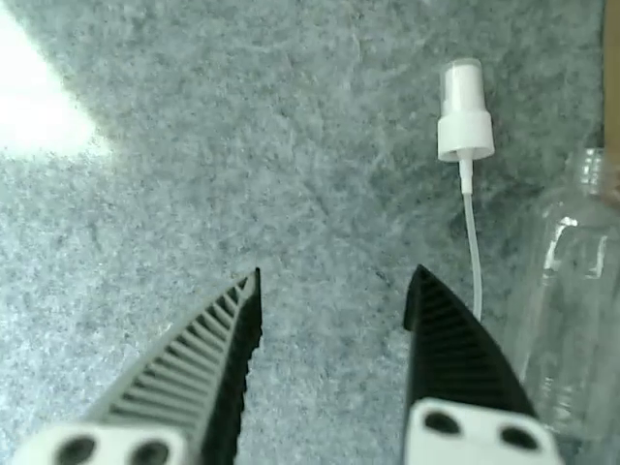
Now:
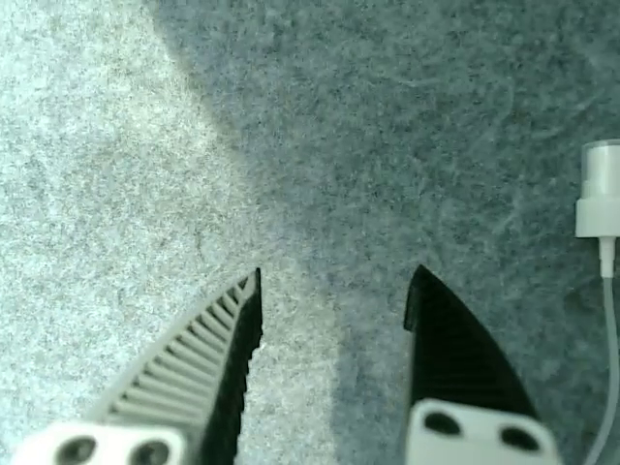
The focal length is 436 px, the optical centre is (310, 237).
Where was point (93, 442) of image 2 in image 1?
on the gripper
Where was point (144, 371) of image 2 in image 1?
on the gripper
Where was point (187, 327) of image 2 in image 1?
on the gripper
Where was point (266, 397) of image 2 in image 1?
hidden
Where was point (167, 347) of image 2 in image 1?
on the gripper
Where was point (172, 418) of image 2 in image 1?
on the gripper
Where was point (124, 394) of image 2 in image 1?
on the gripper
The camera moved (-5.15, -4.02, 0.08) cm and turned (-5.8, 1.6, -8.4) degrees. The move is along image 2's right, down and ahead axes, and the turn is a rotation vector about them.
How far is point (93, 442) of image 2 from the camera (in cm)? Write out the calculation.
Match in image 1: it moves with the camera, so can't triangulate
Depth by eye ≈ 7.3 cm
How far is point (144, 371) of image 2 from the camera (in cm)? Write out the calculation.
Match in image 1: it moves with the camera, so can't triangulate
Depth by eye ≈ 9.3 cm
